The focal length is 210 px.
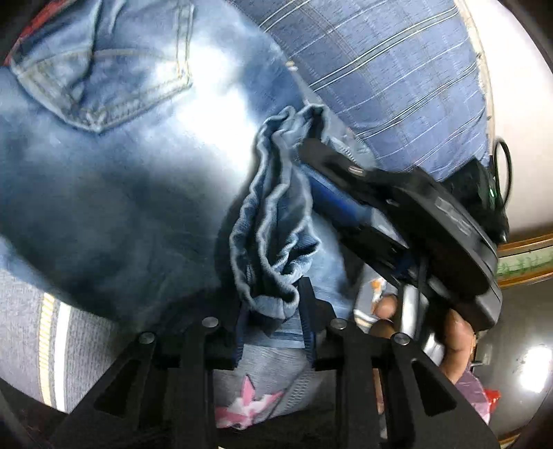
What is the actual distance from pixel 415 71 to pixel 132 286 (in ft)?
1.823

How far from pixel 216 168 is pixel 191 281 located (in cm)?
7.1

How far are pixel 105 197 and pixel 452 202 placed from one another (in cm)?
18.3

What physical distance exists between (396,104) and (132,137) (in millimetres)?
489

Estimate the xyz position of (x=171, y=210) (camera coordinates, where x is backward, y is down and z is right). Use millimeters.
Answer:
(-109, -10, -57)

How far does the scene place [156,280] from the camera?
0.325 feet

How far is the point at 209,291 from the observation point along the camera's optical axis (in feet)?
0.390

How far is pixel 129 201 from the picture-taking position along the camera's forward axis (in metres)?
0.091

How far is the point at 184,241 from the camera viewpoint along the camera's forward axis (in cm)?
11.2

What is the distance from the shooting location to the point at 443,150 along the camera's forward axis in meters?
0.427

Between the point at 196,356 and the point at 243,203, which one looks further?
the point at 243,203

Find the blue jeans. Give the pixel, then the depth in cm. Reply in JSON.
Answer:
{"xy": [114, 180], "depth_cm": 8.5}

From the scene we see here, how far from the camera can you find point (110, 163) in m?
0.082

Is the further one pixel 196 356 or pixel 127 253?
pixel 127 253

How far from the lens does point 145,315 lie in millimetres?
92

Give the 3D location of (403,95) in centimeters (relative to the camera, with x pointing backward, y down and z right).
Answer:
(-33.2, -28.9, 28.2)

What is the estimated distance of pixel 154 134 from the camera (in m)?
0.099

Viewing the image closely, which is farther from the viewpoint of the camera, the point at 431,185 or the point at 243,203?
the point at 243,203
